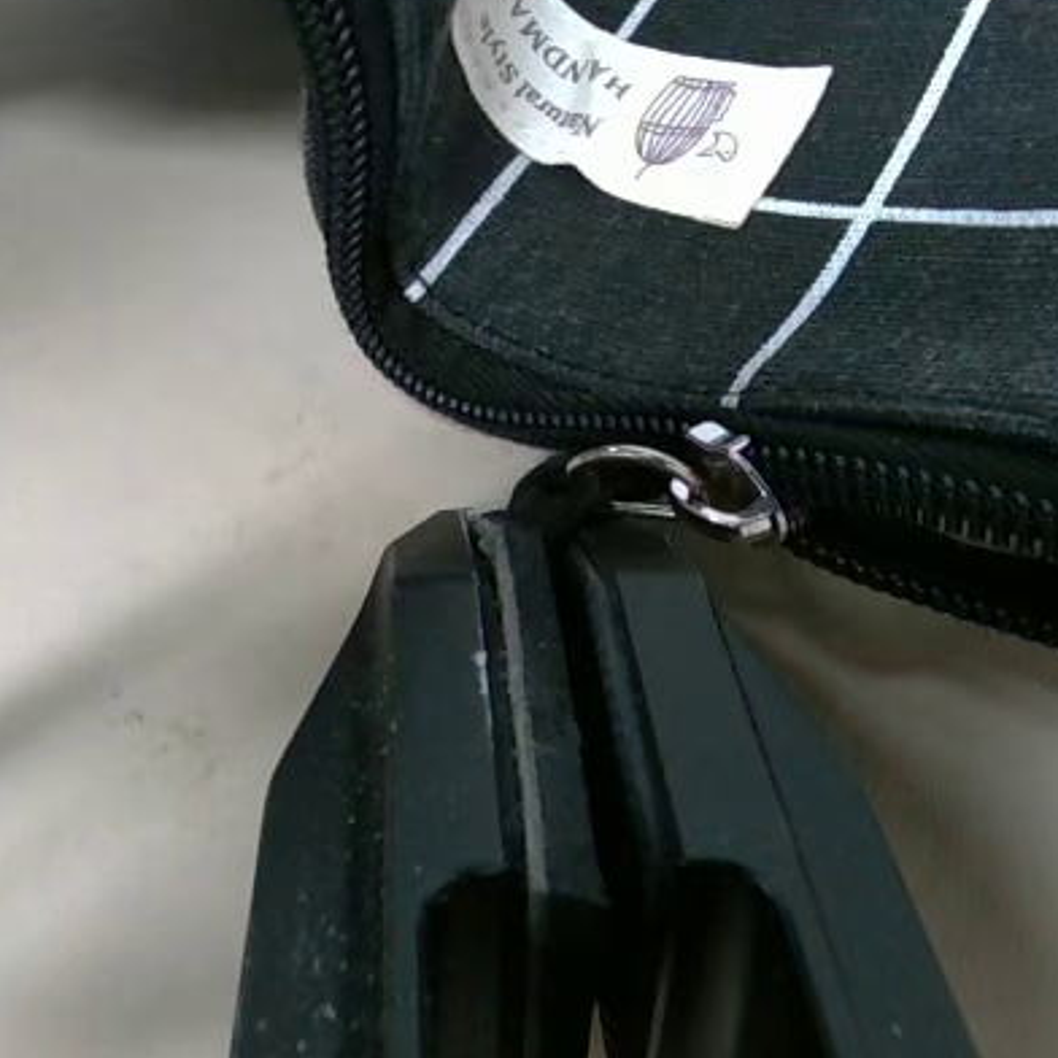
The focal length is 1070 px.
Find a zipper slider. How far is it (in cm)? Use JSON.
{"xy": [724, 495], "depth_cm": 8.6}
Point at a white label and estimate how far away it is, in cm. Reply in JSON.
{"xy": [681, 136], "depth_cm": 10.6}
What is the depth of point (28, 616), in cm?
11.6
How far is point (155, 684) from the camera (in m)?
0.11
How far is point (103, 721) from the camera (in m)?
0.11
